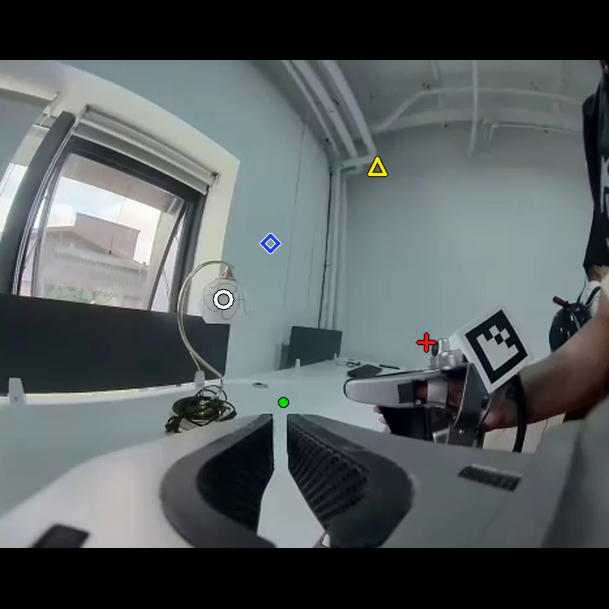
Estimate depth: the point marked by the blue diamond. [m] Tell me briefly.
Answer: Roughly 1.12 m.
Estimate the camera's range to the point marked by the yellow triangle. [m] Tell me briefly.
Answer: 1.88 m from the camera.
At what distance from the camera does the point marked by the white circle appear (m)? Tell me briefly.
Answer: Somewhere near 0.43 m.
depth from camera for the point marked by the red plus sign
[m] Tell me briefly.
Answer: Maybe 1.60 m.
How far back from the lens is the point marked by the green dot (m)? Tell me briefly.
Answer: The camera is 0.66 m from the point marked by the green dot.
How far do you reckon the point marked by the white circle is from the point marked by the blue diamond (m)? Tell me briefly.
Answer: I get 0.77 m.
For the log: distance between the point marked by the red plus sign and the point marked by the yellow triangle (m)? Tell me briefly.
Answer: They're about 1.83 m apart.
